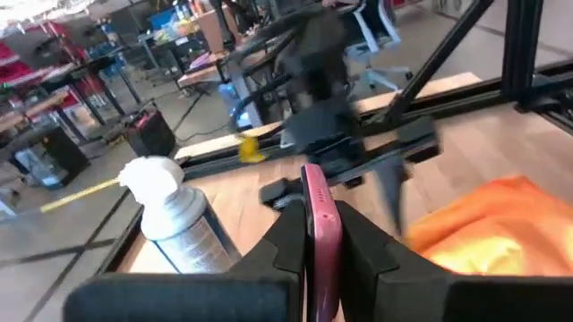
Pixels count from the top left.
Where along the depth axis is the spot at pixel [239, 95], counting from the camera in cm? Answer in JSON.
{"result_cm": 219.4}
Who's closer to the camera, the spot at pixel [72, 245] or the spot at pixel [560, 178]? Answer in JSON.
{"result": "spot at pixel [560, 178]"}
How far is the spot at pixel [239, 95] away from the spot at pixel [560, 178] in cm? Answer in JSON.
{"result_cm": 203.8}
